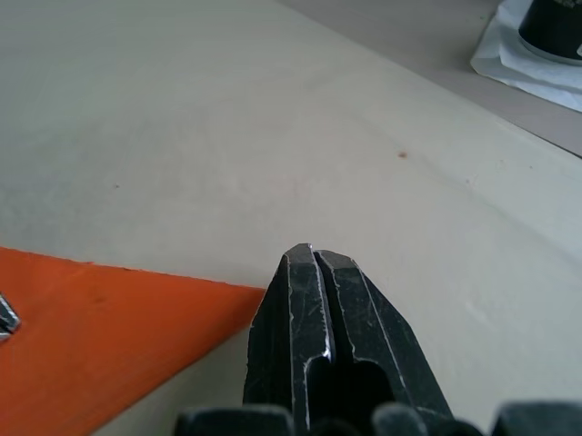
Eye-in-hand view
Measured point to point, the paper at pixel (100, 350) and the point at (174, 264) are 3.1 cm apart.
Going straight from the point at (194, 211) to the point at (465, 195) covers 10.5 cm.
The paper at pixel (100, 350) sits 9.4 cm from the camera.
